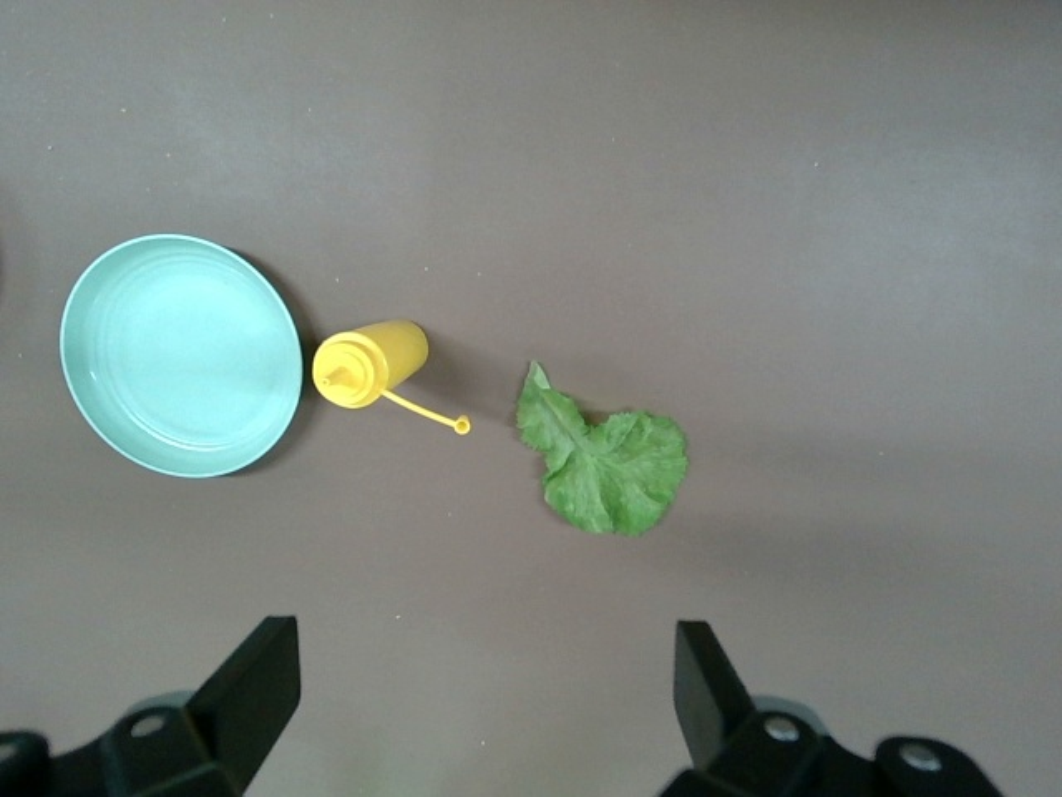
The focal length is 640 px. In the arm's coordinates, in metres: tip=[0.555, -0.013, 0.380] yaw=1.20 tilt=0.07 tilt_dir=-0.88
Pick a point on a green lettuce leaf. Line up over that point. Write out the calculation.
Green lettuce leaf: pixel (614, 477)
Where the gripper would land: (532, 394)
Offset right in the picture ≈ 0.067 m
Offset up in the picture ≈ -0.071 m
Picture right, in the arm's axes = (cos(yaw), sin(yaw)) = (cos(1.20), sin(1.20)) = (0.362, 0.932)
Picture up, in the arm's axes = (-sin(yaw), cos(yaw)) = (-0.932, 0.362)
Move = offset right × picture right + offset up × picture up = 0.067 × (0.362, 0.932) + (-0.071) × (-0.932, 0.362) = (0.090, 0.037) m
Goal = tip + move = (0.555, -0.013) + (0.090, 0.037) = (0.645, 0.024) m
Length of the move = √(0.090² + 0.037²) = 0.097 m
Lined up to begin with (within 0.02 m)? 0.097 ≥ 0.02, so no
